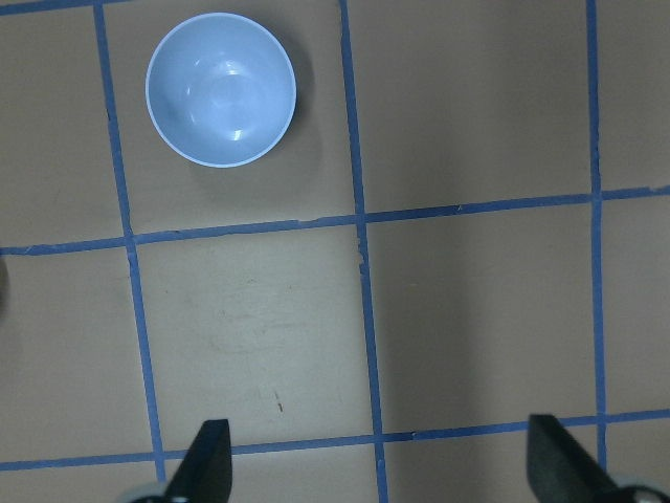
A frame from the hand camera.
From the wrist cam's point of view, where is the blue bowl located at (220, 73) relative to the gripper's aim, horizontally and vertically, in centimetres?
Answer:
Left: 12.9cm; up: 19.5cm.
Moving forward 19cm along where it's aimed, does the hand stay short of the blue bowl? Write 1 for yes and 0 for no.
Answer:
1
